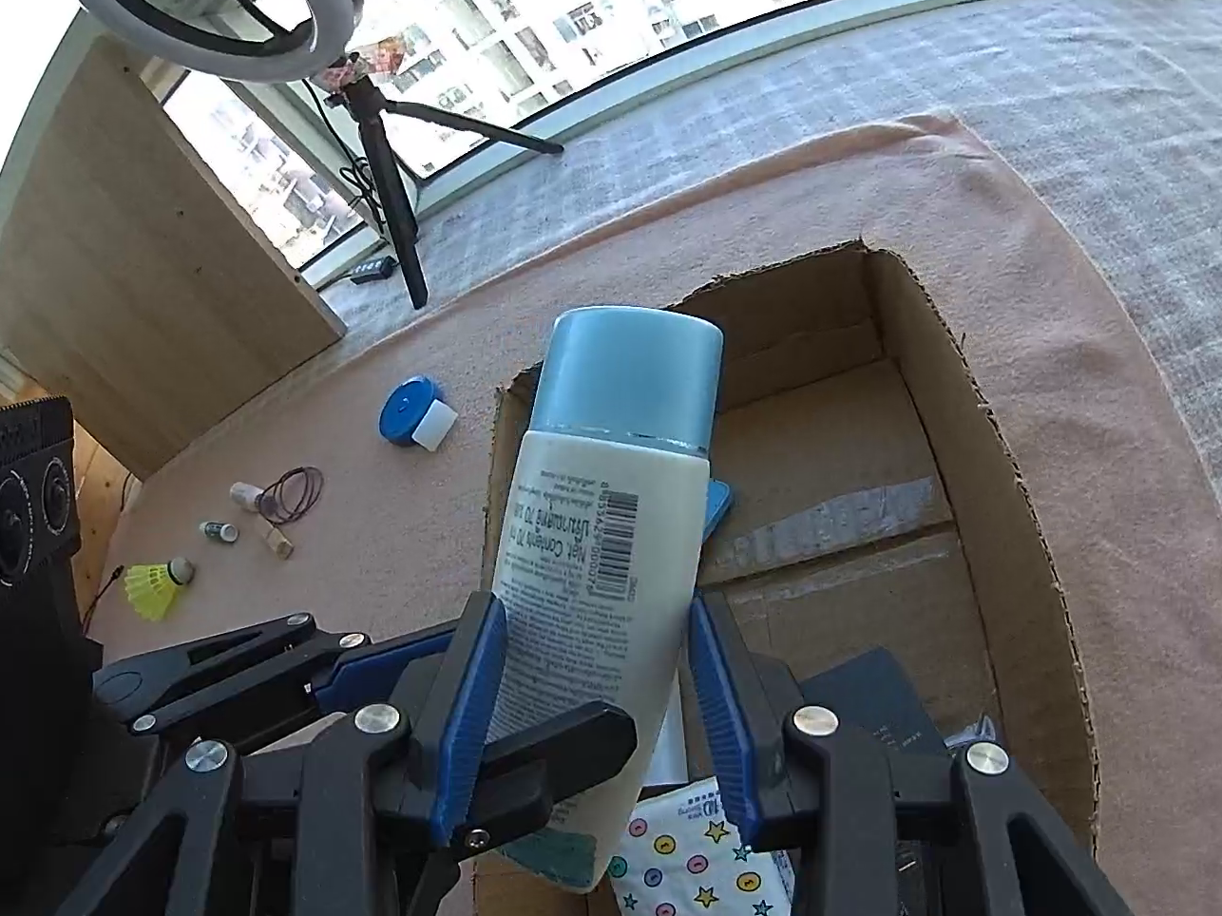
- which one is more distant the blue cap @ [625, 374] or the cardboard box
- the cardboard box
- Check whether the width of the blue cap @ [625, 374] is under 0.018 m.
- no
